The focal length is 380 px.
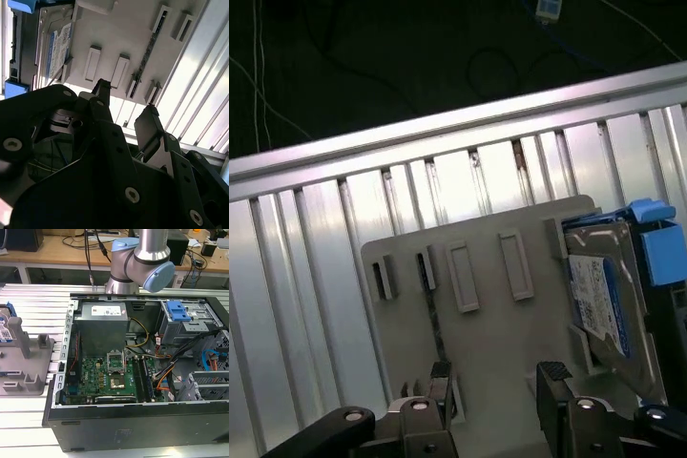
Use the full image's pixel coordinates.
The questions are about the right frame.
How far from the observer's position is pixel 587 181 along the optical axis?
0.337 metres

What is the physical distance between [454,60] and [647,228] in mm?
1127

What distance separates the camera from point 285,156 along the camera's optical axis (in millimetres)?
341

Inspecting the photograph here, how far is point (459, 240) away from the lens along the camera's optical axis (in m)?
0.325

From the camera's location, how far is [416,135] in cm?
34.3

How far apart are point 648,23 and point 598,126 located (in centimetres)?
109.5

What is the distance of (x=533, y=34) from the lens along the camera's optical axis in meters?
1.168

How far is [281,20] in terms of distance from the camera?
1.194m

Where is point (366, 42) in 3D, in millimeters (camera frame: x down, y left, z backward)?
(-578, 282, -1182)

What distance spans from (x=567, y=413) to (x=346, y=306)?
0.264 meters

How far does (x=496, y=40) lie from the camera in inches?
46.05

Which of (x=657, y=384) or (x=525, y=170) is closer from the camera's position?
(x=657, y=384)

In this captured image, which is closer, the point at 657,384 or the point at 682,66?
the point at 657,384

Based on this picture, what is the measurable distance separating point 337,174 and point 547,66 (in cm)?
101.7

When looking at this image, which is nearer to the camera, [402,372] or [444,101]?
[402,372]

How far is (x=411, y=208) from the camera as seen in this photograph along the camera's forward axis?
1.113 feet

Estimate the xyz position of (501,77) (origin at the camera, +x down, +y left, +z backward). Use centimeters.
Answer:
(-46.7, -13.4, -116.6)
